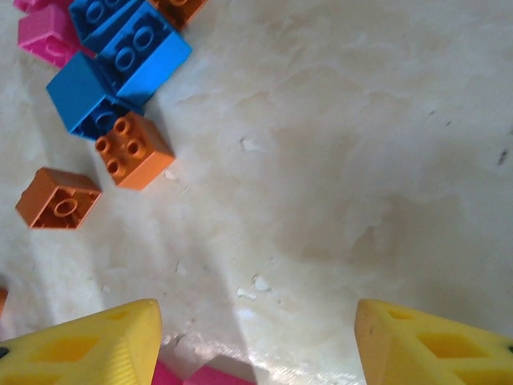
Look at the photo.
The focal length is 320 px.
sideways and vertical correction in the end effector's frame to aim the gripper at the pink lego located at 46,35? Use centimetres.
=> Left: 12.9 cm and up: 7.8 cm.
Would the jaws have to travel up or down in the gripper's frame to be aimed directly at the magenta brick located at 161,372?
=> Down.
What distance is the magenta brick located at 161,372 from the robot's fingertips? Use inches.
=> Approximately 4.3 in.
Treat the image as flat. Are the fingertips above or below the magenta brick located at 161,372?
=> Above.
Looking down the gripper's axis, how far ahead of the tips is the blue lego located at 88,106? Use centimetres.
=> Approximately 10.7 cm.
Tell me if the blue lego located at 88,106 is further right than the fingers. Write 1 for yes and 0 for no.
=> 0
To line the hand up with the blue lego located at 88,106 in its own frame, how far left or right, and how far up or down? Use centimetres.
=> Left: 9.2 cm and up: 4.2 cm.
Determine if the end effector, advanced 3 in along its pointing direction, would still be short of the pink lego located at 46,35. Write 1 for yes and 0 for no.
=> 1
